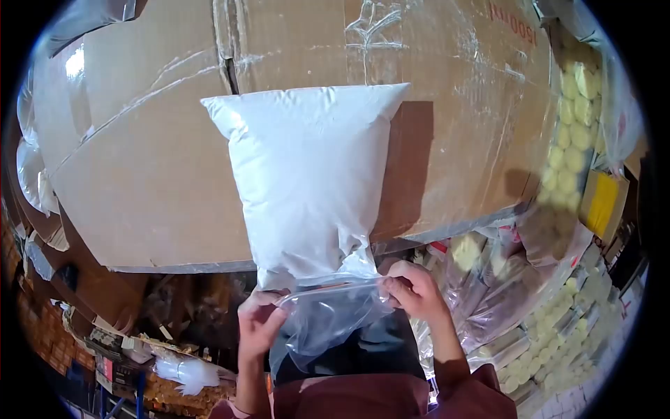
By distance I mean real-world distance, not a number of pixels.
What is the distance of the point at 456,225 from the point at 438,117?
19.6 centimetres

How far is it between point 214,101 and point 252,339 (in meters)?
0.289

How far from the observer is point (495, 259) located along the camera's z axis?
557mm

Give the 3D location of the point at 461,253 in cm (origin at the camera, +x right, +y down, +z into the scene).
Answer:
(58.4, 20.2, 77.8)

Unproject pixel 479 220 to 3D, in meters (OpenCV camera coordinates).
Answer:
(0.279, 0.025, 0.319)

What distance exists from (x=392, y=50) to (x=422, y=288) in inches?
10.96

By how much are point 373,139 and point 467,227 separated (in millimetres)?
288

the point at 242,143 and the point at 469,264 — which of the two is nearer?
the point at 242,143

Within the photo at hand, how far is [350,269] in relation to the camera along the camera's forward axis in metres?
0.268

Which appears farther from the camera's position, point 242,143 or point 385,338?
point 385,338

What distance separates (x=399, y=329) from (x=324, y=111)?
1.627 feet

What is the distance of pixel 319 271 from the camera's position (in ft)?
0.865

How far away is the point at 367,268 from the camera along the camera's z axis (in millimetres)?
234

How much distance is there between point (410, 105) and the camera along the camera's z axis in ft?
0.618

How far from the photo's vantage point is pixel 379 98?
139 millimetres

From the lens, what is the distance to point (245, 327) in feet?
0.813

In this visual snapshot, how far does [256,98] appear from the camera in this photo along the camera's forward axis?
0.438ft

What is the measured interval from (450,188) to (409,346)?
1.198 ft

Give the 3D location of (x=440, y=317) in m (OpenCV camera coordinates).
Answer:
(0.166, 0.162, 0.251)

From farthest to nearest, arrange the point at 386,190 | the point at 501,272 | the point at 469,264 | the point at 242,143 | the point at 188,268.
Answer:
the point at 469,264 > the point at 501,272 > the point at 188,268 > the point at 386,190 > the point at 242,143

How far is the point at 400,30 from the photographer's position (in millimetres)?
141

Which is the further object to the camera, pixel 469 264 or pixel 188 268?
pixel 469 264

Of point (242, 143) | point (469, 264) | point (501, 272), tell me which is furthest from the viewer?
point (469, 264)
